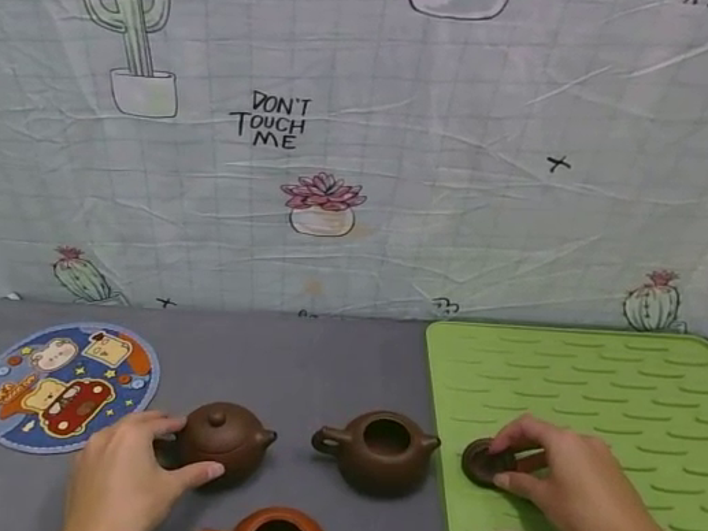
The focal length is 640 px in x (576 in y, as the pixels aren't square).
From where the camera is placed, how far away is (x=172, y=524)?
1.653 feet

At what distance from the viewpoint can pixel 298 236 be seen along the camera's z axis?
2.229 feet

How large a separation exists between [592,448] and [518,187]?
27.3 cm

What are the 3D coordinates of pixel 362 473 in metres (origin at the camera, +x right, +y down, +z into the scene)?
(0.007, 0.194, 0.542)

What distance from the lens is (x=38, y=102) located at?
560 millimetres

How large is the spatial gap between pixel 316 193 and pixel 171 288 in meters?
0.222

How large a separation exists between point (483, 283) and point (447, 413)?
0.567 feet

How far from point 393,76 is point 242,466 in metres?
0.388

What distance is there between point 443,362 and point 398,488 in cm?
17.5

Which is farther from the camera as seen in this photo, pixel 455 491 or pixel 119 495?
pixel 455 491

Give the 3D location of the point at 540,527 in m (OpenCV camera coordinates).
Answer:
(0.149, 0.235, 0.535)

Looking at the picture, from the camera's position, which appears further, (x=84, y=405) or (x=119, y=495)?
(x=84, y=405)

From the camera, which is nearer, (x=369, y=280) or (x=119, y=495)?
(x=119, y=495)

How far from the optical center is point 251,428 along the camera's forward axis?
0.539 meters

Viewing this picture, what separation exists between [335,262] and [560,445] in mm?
309

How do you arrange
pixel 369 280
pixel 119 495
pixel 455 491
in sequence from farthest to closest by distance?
pixel 369 280 > pixel 455 491 > pixel 119 495

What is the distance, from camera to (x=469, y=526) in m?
0.529

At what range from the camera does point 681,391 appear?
67.6 cm

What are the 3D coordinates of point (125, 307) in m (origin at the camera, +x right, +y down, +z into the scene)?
(-0.279, 0.057, 0.756)

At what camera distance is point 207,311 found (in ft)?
2.478

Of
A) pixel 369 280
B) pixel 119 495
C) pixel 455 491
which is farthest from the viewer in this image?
pixel 369 280

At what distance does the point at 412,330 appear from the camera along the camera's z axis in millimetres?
766

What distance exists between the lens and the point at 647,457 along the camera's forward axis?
610mm
